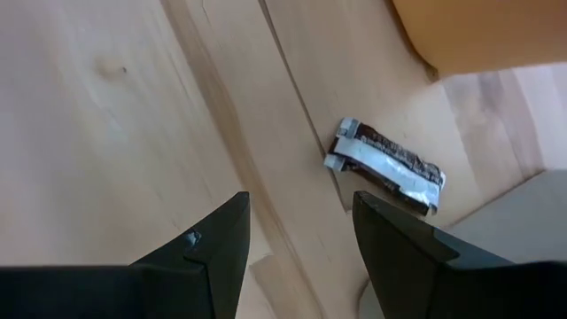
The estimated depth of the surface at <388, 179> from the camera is 14.6 cm.
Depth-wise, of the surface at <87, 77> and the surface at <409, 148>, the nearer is the surface at <87, 77>.
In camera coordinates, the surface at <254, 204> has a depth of 14.3 cm.
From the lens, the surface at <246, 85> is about 14.1 cm away.
